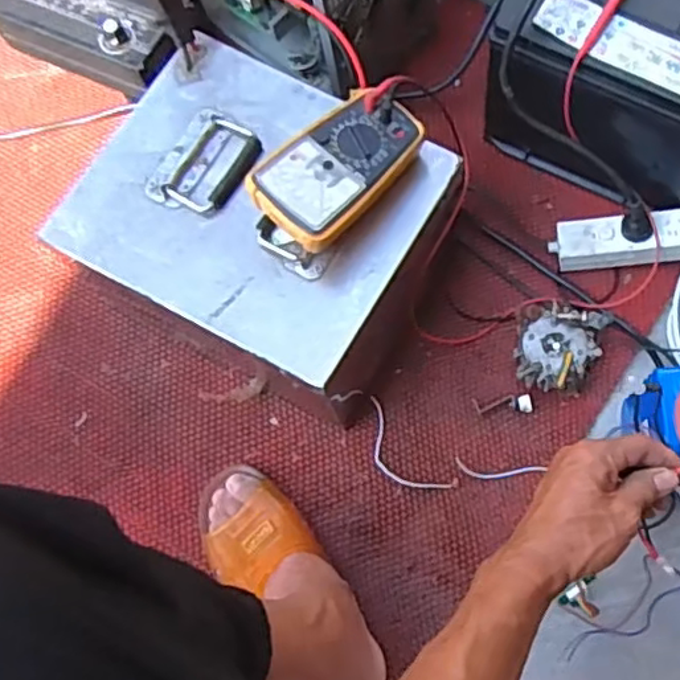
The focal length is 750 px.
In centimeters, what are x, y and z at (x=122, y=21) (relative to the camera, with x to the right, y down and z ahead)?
(-23.8, -35.9, 93.0)

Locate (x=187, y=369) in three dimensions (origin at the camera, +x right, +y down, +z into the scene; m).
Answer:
(-0.162, 0.036, 0.865)

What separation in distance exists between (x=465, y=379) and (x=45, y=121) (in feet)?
2.032

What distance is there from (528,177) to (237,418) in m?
0.442

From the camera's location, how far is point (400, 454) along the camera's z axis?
807mm

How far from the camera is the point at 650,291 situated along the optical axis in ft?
2.698

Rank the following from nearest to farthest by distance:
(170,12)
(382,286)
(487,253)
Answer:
1. (382,286)
2. (170,12)
3. (487,253)

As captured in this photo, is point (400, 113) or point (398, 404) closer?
point (400, 113)

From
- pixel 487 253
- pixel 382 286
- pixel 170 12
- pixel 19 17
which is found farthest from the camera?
pixel 19 17

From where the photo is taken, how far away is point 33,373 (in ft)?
2.918

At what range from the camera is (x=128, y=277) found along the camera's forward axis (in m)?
0.731

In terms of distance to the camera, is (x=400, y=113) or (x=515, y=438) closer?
(x=400, y=113)

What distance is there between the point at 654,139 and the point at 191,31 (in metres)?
0.483

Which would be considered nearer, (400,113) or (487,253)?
(400,113)

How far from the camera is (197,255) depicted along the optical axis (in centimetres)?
72.7

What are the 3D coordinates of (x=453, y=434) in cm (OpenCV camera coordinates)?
(12.7, 10.4, 80.2)

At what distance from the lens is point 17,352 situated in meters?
0.898

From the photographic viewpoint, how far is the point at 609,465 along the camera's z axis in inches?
19.00

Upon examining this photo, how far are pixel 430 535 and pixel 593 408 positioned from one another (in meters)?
0.224

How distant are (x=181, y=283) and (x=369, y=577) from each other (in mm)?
347

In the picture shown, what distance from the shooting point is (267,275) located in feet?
2.333

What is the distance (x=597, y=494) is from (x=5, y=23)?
2.900 feet

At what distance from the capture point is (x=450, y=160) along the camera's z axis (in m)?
0.725
